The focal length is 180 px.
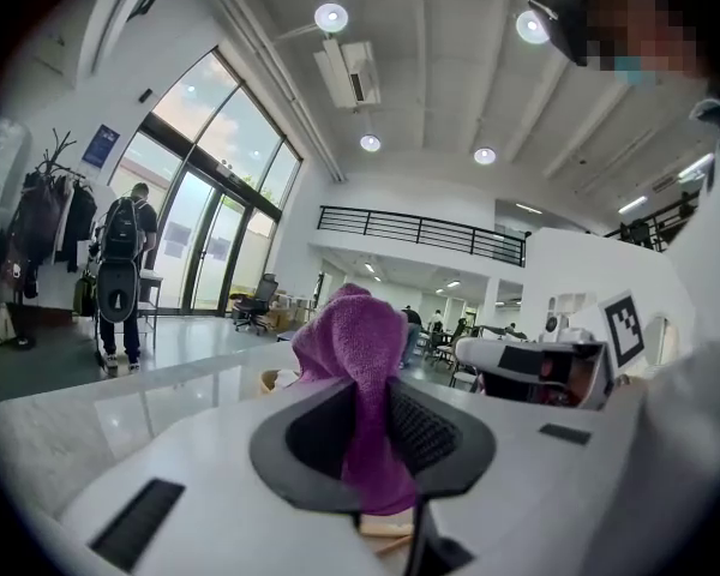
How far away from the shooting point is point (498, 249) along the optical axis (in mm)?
4267

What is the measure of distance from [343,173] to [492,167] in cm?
492.1

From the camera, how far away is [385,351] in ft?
0.337

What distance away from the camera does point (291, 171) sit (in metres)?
4.304

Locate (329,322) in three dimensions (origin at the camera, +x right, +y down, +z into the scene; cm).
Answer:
(-1.9, 2.1, 10.8)

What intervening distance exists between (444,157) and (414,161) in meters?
0.993

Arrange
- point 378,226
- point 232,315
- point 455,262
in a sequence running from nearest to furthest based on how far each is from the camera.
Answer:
point 232,315
point 455,262
point 378,226

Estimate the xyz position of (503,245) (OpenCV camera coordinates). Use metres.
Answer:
(4.047, -1.214, 4.246)

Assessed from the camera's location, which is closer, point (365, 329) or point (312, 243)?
point (365, 329)

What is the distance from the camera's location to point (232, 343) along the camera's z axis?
91.18 inches

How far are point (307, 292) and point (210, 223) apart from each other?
11.985 feet

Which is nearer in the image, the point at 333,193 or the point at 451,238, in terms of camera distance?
the point at 451,238

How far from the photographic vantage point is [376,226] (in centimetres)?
511.2

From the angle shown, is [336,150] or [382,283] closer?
[336,150]

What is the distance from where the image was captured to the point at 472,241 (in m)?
4.425

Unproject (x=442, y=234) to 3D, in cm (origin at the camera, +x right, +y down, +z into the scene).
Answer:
(226.1, -148.2, 463.2)

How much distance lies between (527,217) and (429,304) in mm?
4546

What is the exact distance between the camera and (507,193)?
166.86 inches

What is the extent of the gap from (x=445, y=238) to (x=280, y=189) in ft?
15.098

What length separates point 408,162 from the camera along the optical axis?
16.495ft

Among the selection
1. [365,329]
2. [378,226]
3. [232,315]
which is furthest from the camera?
[378,226]

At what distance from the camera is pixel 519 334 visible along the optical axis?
308.0 centimetres

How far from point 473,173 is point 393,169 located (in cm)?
255.0
